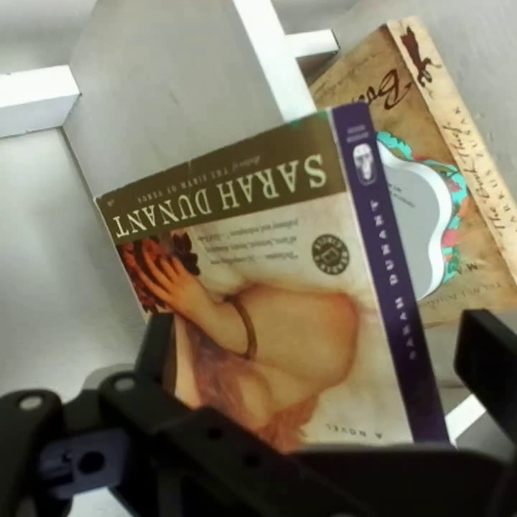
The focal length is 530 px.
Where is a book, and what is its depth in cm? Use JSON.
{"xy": [388, 74], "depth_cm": 34.8}
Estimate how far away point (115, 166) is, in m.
0.311
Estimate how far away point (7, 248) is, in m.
0.330
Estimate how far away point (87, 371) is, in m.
0.343
